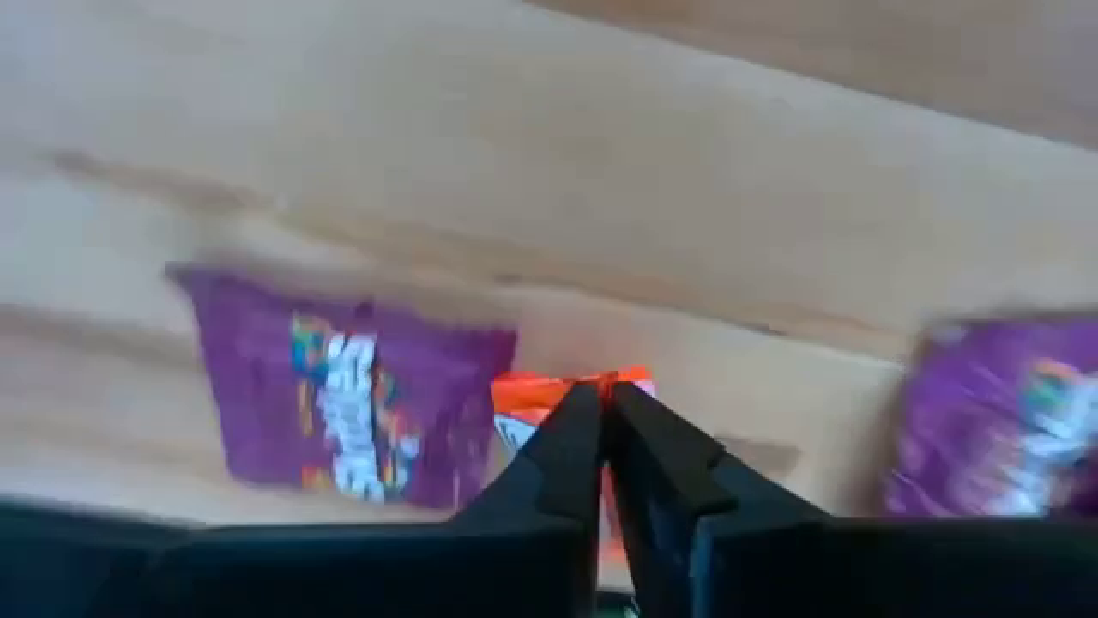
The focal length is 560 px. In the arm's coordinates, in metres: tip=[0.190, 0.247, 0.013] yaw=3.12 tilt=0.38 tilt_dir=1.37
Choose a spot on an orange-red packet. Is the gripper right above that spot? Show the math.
Orange-red packet: pixel (536, 399)
Where the gripper would land: (616, 323)
Offset right in the picture ≈ -0.018 m
Offset up in the picture ≈ -0.012 m
Picture right, in the arm's axes = (cos(yaw), sin(yaw)) = (cos(3.12), sin(3.12)) = (-1.000, 0.022)
Picture up, in the arm's axes = (-sin(yaw), cos(yaw)) = (-0.022, -1.000)
Move = offset right × picture right + offset up × picture up = -0.018 × (-1.000, 0.022) + (-0.012) × (-0.022, -1.000) = (0.018, 0.012) m
Target = tip + move = (0.190, 0.247) + (0.018, 0.012) = (0.208, 0.259) m
Distance to move = √(0.018² + 0.012²) = 0.022 m
Lined up (within 0.02 m)? 0.022 ≥ 0.02, so no
